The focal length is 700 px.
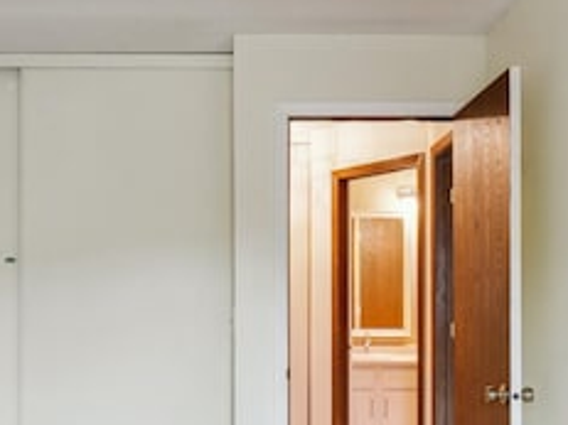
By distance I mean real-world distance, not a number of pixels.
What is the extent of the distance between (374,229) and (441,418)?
1.77 metres

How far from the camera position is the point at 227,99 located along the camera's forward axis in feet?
11.5

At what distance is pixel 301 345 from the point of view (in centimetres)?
485

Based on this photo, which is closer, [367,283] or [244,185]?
[244,185]

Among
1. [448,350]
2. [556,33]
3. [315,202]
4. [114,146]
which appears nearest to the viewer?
[556,33]

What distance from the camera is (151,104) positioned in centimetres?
342

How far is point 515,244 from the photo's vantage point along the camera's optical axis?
2.52 m

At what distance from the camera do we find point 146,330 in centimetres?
329

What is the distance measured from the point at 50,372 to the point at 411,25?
2.25m

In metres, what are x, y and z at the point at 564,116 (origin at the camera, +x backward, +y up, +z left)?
(-2.59, 0.30, -0.87)

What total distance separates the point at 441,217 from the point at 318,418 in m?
1.59

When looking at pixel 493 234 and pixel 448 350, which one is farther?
pixel 448 350

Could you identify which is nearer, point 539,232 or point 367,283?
point 539,232

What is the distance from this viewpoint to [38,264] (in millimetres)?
3228

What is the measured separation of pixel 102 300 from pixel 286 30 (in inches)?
58.5

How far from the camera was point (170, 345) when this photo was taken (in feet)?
10.8

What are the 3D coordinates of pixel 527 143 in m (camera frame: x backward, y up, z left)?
(-2.85, 0.23, -0.84)

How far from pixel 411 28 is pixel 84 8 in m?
1.41

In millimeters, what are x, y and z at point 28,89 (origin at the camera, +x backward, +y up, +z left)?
(-3306, 597, 1253)

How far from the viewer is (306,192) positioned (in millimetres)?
4998

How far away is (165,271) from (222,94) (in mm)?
903

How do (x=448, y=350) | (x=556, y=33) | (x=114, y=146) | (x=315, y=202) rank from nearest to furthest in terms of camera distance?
(x=556, y=33) < (x=114, y=146) < (x=448, y=350) < (x=315, y=202)

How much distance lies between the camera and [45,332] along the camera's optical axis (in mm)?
3200
